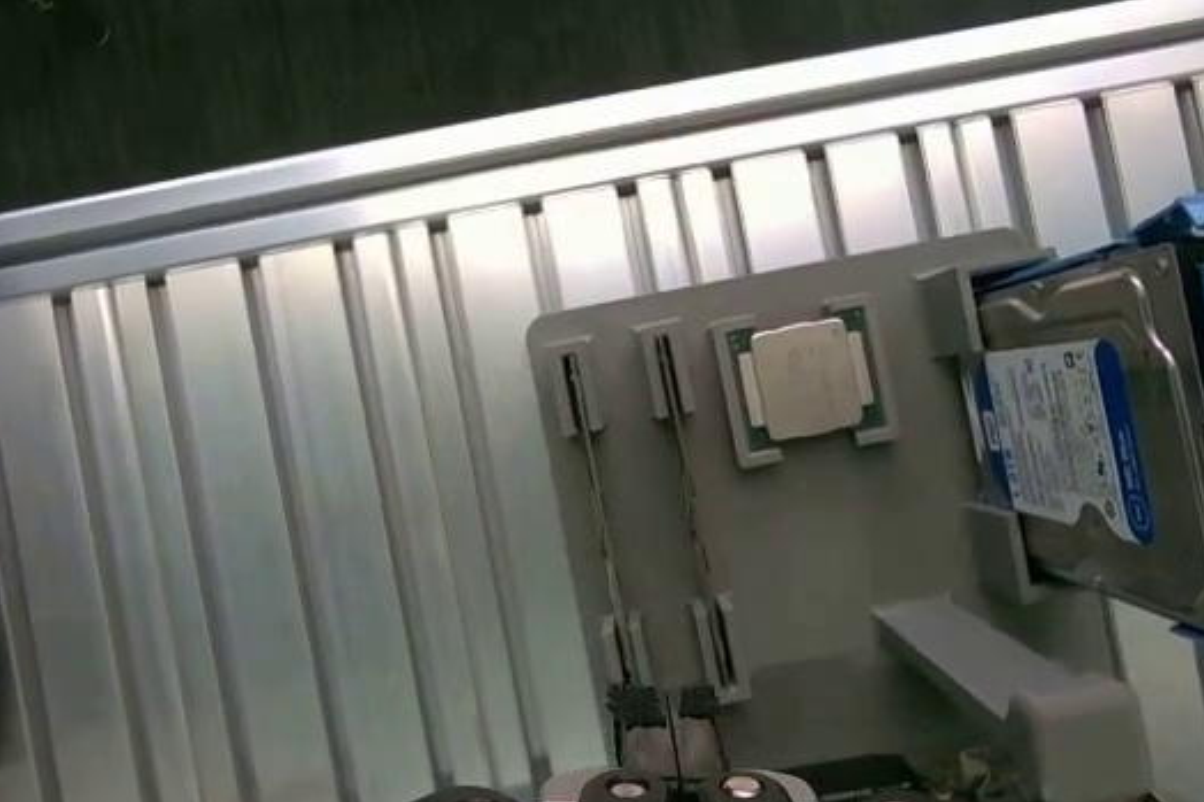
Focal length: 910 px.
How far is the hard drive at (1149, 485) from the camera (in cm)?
25.2
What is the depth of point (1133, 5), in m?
0.38
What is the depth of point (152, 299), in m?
0.38
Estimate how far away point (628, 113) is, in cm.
37.6
